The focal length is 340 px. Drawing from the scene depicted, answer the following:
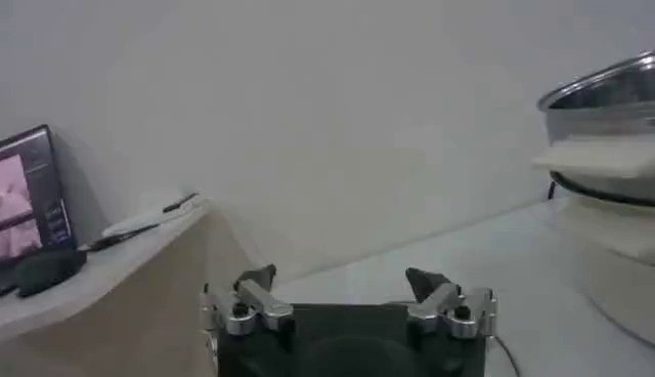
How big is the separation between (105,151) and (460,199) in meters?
0.68

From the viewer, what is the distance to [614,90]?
1.229 ft

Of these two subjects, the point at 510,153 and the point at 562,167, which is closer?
the point at 562,167

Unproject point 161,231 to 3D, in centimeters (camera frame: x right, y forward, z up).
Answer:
(-25.7, 52.6, -6.6)

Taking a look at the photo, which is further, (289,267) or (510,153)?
(289,267)

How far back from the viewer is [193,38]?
0.59m

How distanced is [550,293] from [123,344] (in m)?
0.84

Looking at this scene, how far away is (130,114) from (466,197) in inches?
25.47

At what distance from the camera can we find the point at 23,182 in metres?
0.64

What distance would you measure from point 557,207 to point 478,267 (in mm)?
206

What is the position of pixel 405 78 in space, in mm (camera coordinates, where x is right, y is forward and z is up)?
(139, 580, 190)

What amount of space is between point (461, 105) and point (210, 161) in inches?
18.43

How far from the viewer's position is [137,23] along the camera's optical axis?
23.32 inches

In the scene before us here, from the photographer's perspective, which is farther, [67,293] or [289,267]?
[289,267]

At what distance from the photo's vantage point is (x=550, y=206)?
0.58 metres

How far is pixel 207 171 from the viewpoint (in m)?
0.65

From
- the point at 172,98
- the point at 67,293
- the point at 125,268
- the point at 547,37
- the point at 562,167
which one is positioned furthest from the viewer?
the point at 172,98

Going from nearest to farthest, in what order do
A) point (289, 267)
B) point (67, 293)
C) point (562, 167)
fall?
point (562, 167) < point (67, 293) < point (289, 267)

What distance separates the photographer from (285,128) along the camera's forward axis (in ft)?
2.03

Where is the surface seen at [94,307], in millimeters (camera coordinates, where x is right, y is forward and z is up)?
(-508, 738, -262)

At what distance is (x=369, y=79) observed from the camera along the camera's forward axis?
58.5 centimetres

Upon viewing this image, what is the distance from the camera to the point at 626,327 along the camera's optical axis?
0.31 m

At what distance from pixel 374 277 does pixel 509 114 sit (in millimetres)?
365
